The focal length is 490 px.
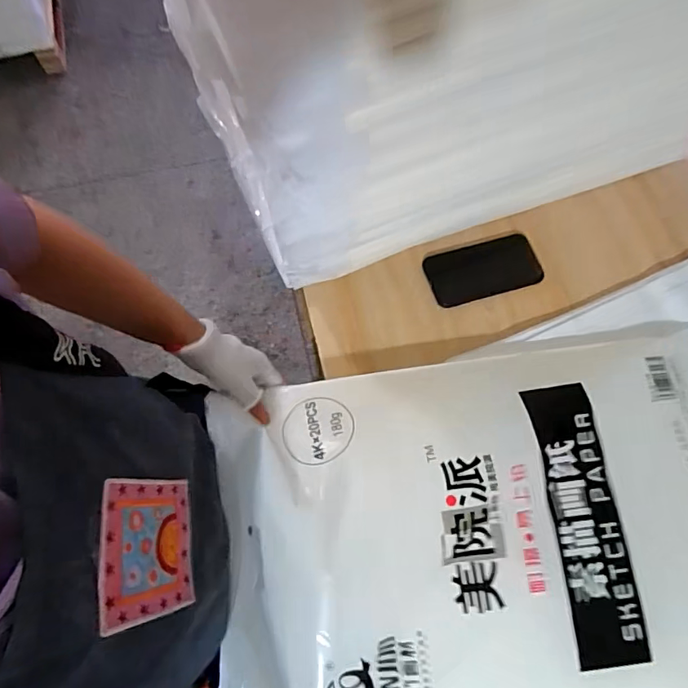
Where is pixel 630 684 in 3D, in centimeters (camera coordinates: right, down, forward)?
(27.4, 33.0, 45.9)

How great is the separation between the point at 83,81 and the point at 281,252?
5.605 feet

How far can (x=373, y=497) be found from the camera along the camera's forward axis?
48.2 centimetres

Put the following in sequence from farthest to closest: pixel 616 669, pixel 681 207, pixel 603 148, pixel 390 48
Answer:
pixel 681 207, pixel 603 148, pixel 616 669, pixel 390 48

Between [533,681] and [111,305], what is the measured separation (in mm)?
552

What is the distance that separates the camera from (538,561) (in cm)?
48.1

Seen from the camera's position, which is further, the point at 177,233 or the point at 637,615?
the point at 177,233

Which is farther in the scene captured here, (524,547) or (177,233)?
(177,233)

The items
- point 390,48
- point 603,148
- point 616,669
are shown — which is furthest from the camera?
point 603,148

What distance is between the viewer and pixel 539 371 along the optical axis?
22.39 inches

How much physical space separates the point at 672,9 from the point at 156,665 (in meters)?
0.668

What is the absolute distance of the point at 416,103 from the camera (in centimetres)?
43.3

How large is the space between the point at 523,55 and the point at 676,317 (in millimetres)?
403

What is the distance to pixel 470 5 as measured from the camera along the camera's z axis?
37.2 cm

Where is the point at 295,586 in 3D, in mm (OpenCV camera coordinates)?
(-49, 235, 453)

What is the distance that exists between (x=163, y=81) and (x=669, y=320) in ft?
6.003

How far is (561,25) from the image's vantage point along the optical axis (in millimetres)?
430

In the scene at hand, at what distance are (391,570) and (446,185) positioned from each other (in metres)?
0.411

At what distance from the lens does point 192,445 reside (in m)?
0.369

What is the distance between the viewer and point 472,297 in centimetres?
65.5

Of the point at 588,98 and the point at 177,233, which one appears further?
the point at 177,233

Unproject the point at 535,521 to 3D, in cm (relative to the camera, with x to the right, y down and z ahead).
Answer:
(19.3, 18.3, 49.4)

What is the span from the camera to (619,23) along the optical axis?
467 mm
